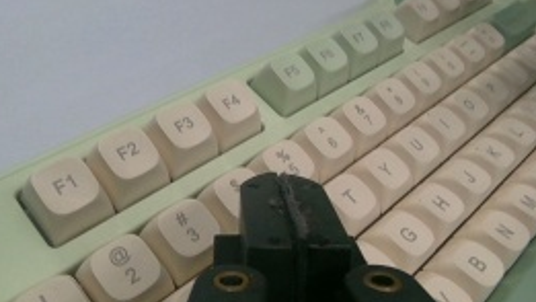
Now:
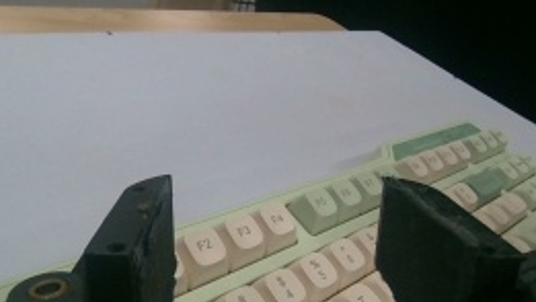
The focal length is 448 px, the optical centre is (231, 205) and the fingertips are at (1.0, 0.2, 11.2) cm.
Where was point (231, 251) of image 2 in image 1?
[167, 154]
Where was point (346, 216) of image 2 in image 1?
[328, 87]
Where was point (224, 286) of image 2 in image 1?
[162, 202]
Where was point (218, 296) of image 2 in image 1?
[151, 217]
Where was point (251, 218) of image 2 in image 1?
[194, 107]
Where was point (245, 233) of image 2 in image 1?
[186, 127]
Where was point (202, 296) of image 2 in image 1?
[131, 220]
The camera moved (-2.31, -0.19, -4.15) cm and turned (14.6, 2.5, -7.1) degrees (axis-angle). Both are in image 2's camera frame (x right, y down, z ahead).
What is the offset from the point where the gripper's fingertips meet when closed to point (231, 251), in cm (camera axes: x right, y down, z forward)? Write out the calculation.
In image 1: (167, 154)
Lens distortion: small
Corrected for the turn = (167, 154) rotated by (-14.6, -2.5, 7.1) degrees = (147, 260)
Shift in x = 147 - 231 = -84 px
Pixels from centre = 147 - 231 = -84 px
Depth = (focal length · move right - pixels from centre · move ahead) / shift = (448 · (-2.31) - (-84) · (-4.15)) / (-84) = (-1034.88 - 348.6) / (-84) = -1383.48 / (-84) = 16.5 cm
Right of the camera = (x - centre x) · depth / focal length = (231 - 231) · 16.5 / 448 = 0.0 cm
Down from the camera = (y - centre y) · depth / focal length = (251 - 205) · 16.5 / 448 = 1.7 cm
From the fingertips = (right, down, depth) - fingertips = (0.0, 1.7, 16.5) - (1.0, 0.2, 11.2) = (-1.0, 1.5, 5.3) cm
If I closed now, would that point be between the fingertips? no
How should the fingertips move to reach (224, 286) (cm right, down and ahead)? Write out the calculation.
In image 1: (162, 202)
Lens distortion: small
Corrected for the turn = (162, 202) rotated by (-14.6, -2.5, 7.1) degrees = (133, 308)
Shift in x = 133 - 224 = -91 px
Pixels from centre = 133 - 231 = -98 px
Depth = (focal length · move right - pixels from centre · move ahead) / shift = (448 · (-2.31) - (-98) · (-4.15)) / (-91) = (-1034.88 - 406.7) / (-91) = -1441.58 / (-91) = 15.8 cm
Right of the camera = (x - centre x) · depth / focal length = (224 - 231) · 15.8 / 448 = -0.2 cm
Down from the camera = (y - centre y) · depth / focal length = (286 - 205) · 15.8 / 448 = 2.9 cm
From the fingertips = (right, down, depth) - fingertips = (-0.2, 2.9, 15.8) - (1.0, 0.2, 11.2) = (-1.2, 2.7, 4.6) cm
If I closed now, would that point be between the fingertips? no
